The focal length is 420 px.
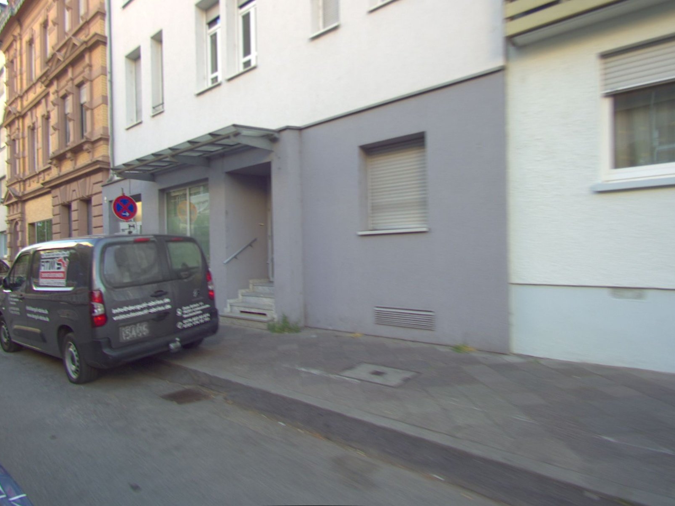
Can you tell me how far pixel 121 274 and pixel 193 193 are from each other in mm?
4961

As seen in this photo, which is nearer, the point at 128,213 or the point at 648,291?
the point at 648,291

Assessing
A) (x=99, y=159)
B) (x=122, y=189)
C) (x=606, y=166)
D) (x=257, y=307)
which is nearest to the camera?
(x=606, y=166)

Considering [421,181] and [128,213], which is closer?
[421,181]

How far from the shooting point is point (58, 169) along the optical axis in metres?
14.8

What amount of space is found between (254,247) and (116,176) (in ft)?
20.7

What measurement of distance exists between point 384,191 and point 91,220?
37.9ft

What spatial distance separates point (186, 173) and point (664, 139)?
8.25 metres

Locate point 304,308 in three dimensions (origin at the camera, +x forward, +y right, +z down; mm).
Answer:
(7381, -581, 952)

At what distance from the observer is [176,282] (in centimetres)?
537

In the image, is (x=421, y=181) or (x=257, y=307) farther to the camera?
(x=257, y=307)

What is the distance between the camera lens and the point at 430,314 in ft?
19.5

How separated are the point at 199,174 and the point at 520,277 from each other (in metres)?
6.61

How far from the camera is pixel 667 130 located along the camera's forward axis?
15.7 feet

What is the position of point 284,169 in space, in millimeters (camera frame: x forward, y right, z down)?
(7280, -929, -1408)

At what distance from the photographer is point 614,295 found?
4.73m

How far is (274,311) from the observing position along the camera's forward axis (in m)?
7.73

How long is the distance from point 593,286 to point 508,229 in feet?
3.55

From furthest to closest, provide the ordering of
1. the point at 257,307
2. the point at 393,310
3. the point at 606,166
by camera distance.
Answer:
1. the point at 257,307
2. the point at 393,310
3. the point at 606,166

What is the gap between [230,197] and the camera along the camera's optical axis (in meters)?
8.40

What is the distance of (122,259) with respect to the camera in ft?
16.0

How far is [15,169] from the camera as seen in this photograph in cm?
1980

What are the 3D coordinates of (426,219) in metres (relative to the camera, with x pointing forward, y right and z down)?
(6.24, 1.30, -0.47)
